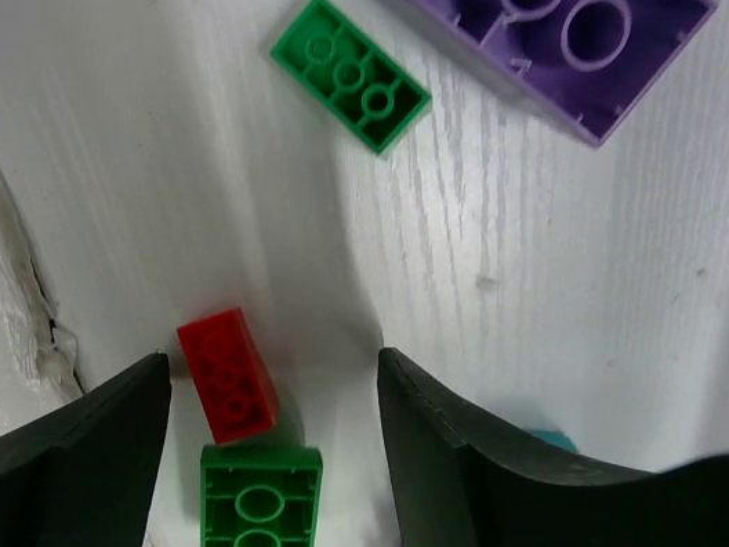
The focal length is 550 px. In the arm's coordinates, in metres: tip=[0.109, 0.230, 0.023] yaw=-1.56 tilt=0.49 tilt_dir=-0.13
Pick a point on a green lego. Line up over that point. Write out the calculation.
Green lego: at (260, 491)
Spot straight below the gripper: (273, 356)
Error right in the image ~ -0.005 m
Error up in the image ~ -0.032 m
Image right, in the arm's axes = (cos(yaw), sin(yaw)) = (cos(-1.56), sin(-1.56)) = (0.011, -1.000)
Image up, in the arm's axes = (-sin(yaw), cos(yaw)) = (1.000, 0.011)
Move = error right * image right + error up * image up = -0.005 * (0.011, -1.000) + (-0.032) * (1.000, 0.011) = (-0.032, 0.005) m
Target = tip + move = (0.109, 0.230) + (-0.032, 0.005) = (0.077, 0.235) m
Length of the move = sqrt((-0.032)**2 + 0.005**2) = 0.032 m
Lined up before the move (within 0.02 m)? 0.032 >= 0.02, so no
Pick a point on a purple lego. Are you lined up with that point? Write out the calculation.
Purple lego: at (583, 31)
Spot straight below the gripper: (273, 356)
Error right in the image ~ 0.063 m
Error up in the image ~ 0.080 m
Image right, in the arm's axes = (cos(yaw), sin(yaw)) = (cos(-1.56), sin(-1.56)) = (0.011, -1.000)
Image up, in the arm's axes = (-sin(yaw), cos(yaw)) = (1.000, 0.011)
Move = error right * image right + error up * image up = 0.063 * (0.011, -1.000) + 0.080 * (1.000, 0.011) = (0.081, -0.062) m
Target = tip + move = (0.109, 0.230) + (0.081, -0.062) = (0.190, 0.168) m
Length of the move = sqrt(0.081**2 + (-0.062)**2) = 0.102 m
Lined up (within 0.02 m)? 0.102 >= 0.02, so no
